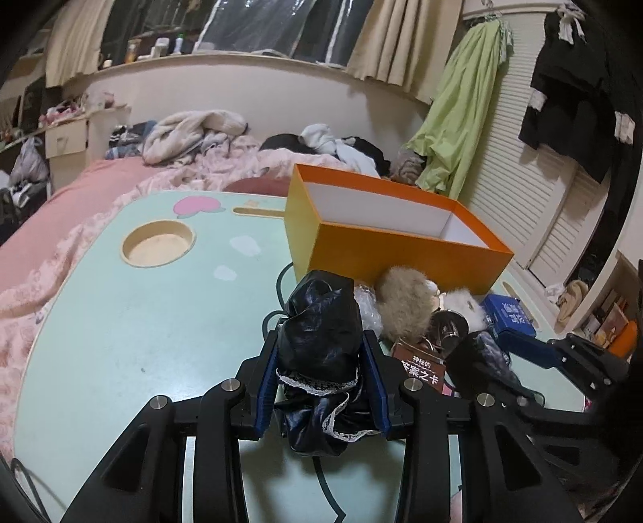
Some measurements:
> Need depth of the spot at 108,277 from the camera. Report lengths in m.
Approx. 0.151 m.
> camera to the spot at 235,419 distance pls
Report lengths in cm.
Approx. 6.1 cm.
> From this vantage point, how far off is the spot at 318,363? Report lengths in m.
Approx. 0.084 m.
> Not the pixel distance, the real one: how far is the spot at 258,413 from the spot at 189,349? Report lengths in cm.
Approx. 9.4 cm.
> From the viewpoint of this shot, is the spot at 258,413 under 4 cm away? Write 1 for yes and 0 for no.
0
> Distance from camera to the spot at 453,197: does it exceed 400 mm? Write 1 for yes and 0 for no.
1
